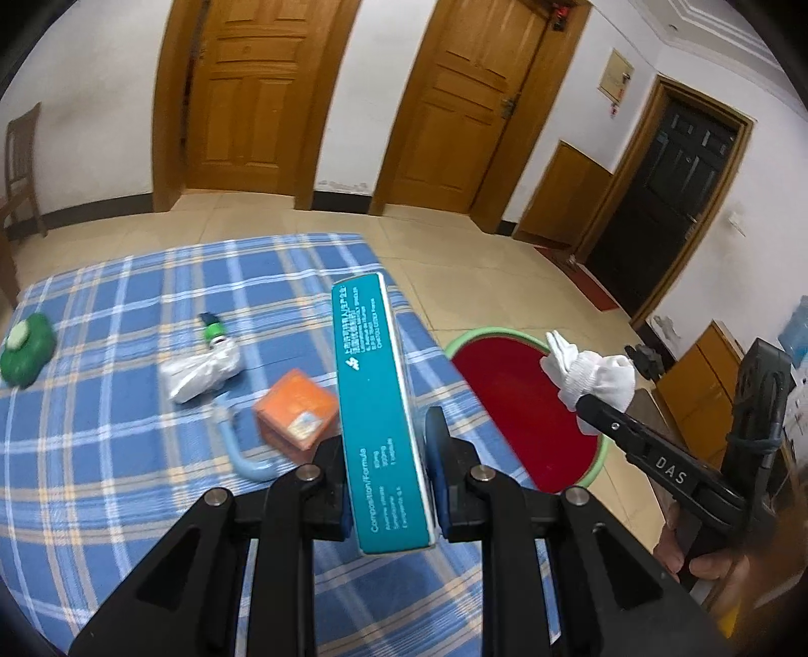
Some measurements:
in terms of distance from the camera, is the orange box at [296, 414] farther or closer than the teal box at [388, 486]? Farther.
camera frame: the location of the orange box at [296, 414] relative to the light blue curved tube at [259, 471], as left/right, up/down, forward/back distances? 3 cm to the right, 4 cm up, 0 cm forward.
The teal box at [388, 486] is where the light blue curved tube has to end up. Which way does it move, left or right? Right.
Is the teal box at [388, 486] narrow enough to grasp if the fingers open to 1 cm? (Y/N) N.
